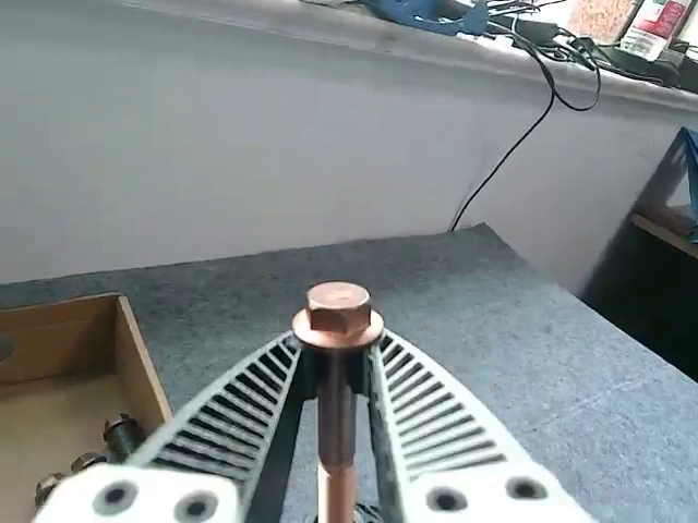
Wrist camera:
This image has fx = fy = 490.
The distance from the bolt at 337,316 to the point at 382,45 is 42.9 cm.
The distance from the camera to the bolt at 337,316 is 10.7 cm.
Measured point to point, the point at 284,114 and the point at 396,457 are 44.4 cm apart.
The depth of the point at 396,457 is 7.8 cm.
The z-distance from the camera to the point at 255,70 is 44.1 cm.
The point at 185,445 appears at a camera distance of 8.0 cm.
